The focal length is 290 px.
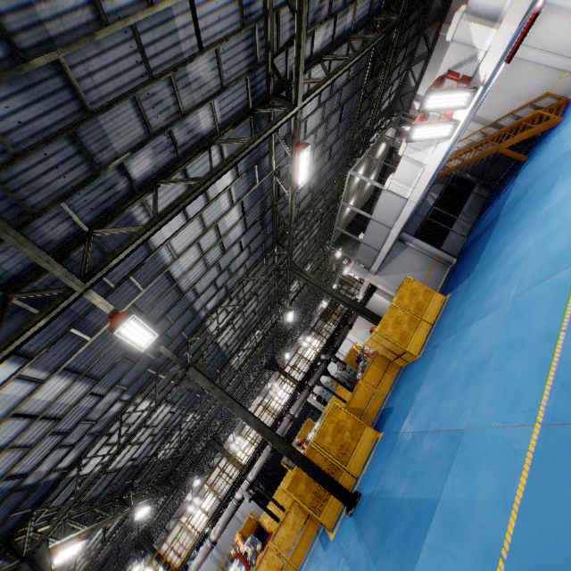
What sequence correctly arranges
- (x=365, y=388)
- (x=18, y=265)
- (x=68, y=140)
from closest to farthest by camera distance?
(x=68, y=140)
(x=18, y=265)
(x=365, y=388)

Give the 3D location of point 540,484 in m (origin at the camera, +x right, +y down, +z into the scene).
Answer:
(3.61, 2.82, 4.05)

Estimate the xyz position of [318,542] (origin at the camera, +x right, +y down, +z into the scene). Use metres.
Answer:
(1.29, 10.15, 11.30)

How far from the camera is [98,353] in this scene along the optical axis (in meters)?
8.70

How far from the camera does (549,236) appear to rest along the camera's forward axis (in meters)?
8.28

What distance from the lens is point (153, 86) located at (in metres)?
5.85

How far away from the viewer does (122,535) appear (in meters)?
21.3

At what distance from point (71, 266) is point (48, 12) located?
4.43 metres

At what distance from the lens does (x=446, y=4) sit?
15.9 metres

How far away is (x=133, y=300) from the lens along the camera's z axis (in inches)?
339

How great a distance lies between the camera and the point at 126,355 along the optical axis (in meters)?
9.78

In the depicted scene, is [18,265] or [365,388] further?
[365,388]

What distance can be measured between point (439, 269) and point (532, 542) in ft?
55.4

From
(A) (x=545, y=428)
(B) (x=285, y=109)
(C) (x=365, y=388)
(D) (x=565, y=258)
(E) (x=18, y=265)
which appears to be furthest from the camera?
(C) (x=365, y=388)

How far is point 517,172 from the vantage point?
17078mm

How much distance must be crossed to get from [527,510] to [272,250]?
544 inches

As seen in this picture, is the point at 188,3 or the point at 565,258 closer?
the point at 188,3

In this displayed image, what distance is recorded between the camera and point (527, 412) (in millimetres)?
5062

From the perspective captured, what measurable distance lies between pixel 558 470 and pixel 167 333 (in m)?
11.3

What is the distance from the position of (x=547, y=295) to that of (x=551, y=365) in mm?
2239

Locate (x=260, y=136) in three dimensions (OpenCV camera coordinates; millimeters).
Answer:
(-676, -4120, 7871)

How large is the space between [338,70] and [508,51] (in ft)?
20.1

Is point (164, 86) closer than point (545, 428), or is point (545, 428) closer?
point (545, 428)
